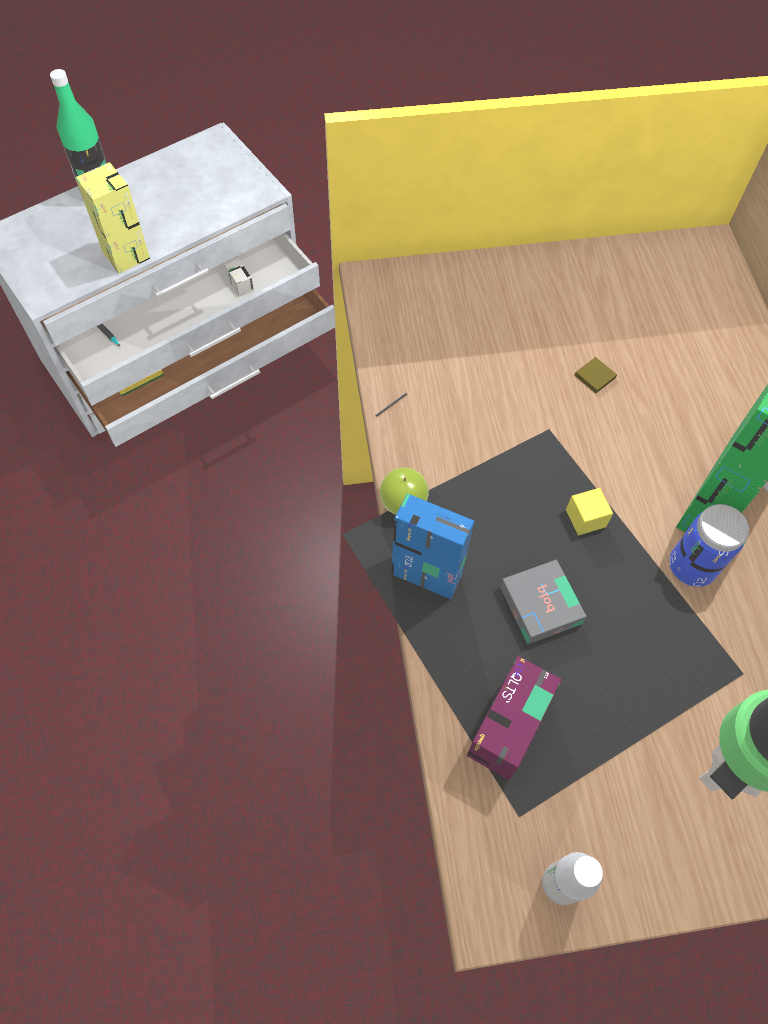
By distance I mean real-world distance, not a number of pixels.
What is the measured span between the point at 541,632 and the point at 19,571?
54.20 inches

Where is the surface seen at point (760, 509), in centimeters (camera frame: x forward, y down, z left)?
(126.8, -0.4, -54.8)

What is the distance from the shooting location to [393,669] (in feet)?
6.337

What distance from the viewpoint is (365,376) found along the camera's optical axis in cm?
136.8

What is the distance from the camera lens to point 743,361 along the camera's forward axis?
139.4cm

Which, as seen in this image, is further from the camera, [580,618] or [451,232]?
[451,232]

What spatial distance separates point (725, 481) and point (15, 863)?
151.4 centimetres

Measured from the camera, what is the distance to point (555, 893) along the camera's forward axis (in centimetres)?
97.8

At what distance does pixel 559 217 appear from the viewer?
4.796 ft

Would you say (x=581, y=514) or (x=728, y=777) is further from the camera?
(x=581, y=514)

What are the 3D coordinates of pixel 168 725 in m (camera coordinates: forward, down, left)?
(1.865, 0.457, 0.461)

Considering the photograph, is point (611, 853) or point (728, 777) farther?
point (611, 853)

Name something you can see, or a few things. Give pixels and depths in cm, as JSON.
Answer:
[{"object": "block", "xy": [589, 511], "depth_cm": 121.1}, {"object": "bottle", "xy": [572, 878], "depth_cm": 92.0}]

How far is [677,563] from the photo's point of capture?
46.89 inches

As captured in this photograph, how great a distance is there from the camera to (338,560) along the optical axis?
2.053 meters

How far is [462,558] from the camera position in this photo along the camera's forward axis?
1108 millimetres

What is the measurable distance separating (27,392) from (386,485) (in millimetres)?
1429

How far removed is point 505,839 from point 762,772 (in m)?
0.475
